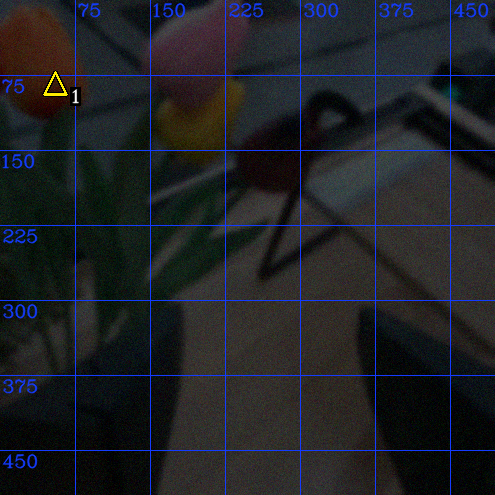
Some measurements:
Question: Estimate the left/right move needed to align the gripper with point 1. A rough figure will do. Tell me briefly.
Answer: Maybe 8cm left.

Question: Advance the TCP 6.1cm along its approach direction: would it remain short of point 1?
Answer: yes

